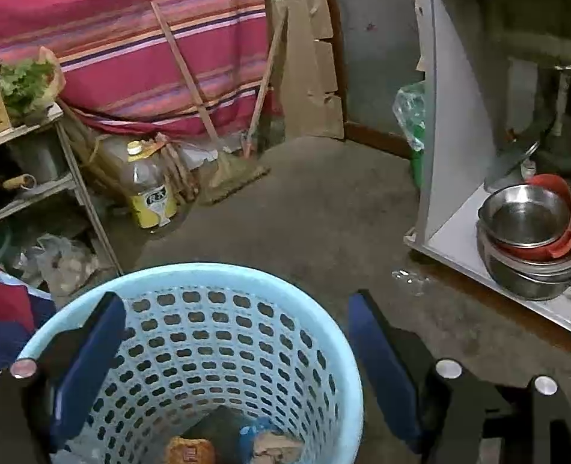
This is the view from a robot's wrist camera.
Query: Which one is more in the foreground, the surface at column 280, row 179 or the surface at column 10, row 45?
Result: surface at column 10, row 45
Query: Estimate the distance that separates the surface at column 101, row 83 and the surface at column 339, row 407. (Unit: cm) Number only.
Result: 132.4
Query: Could you check which is nearer to the camera, the surface at column 294, row 251 or the surface at column 219, row 104?
Result: surface at column 294, row 251
Query: Camera-wise, the surface at column 326, row 329 or the surface at column 339, row 407, which is closer?
Result: surface at column 339, row 407
Query: What's the as-the-crow-flies distance from the surface at column 219, row 104 to the surface at column 280, row 179? (Unit: cm) Number only.
Result: 40.5
Query: what is distance of the surface at column 101, row 83 to the camera
(Unit: cm) Number only.
Result: 114.3
